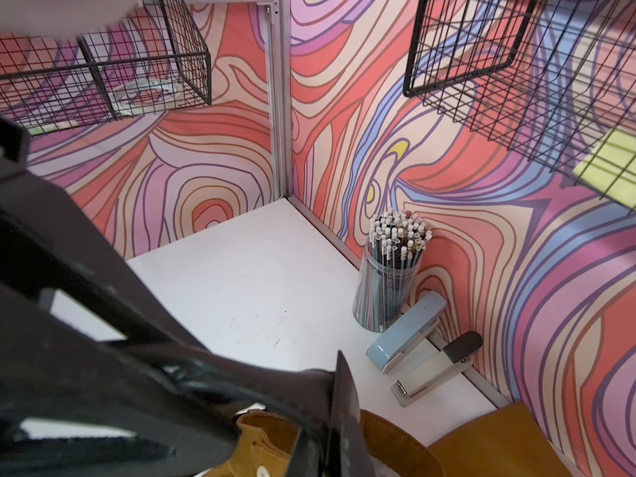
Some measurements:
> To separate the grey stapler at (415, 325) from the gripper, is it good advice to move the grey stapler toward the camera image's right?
Yes.
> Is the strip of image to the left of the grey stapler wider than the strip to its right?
Yes.
